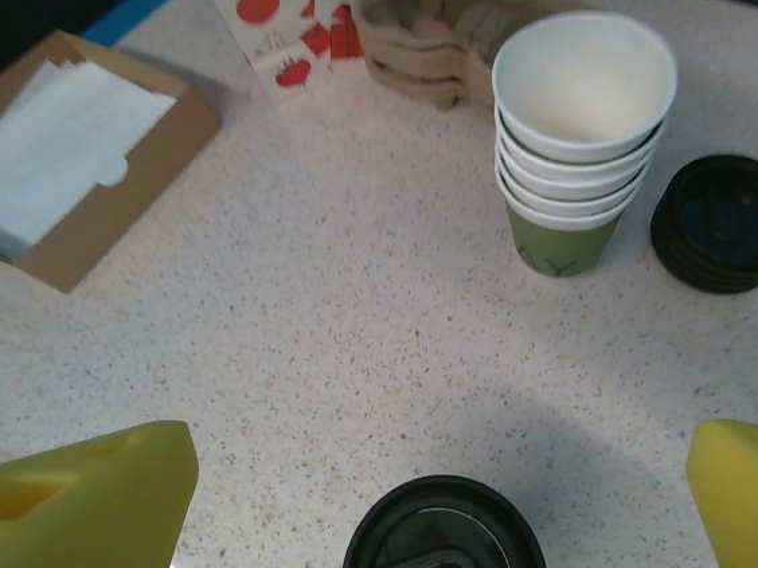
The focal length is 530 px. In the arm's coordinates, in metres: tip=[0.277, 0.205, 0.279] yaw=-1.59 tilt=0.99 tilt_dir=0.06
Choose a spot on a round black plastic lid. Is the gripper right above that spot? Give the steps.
Round black plastic lid: at (444, 531)
Going straight down, the gripper lands at: (484, 511)
Offset right in the image ~ -0.018 m
Offset up in the image ~ -0.007 m
Image right, in the arm's axes = (cos(yaw), sin(yaw)) = (cos(-1.59), sin(-1.59)) = (-0.019, -1.000)
Image up, in the arm's axes = (-sin(yaw), cos(yaw)) = (1.000, -0.019)
Move = offset right * image right + offset up * image up = -0.018 * (-0.019, -1.000) + (-0.007) * (1.000, -0.019) = (-0.007, 0.018) m
Target = tip + move = (0.277, 0.205) + (-0.007, 0.018) = (0.270, 0.223) m
Length of the move = sqrt((-0.007)**2 + 0.018**2) = 0.019 m
Lined up (within 0.02 m)? 0.019 < 0.02, so yes
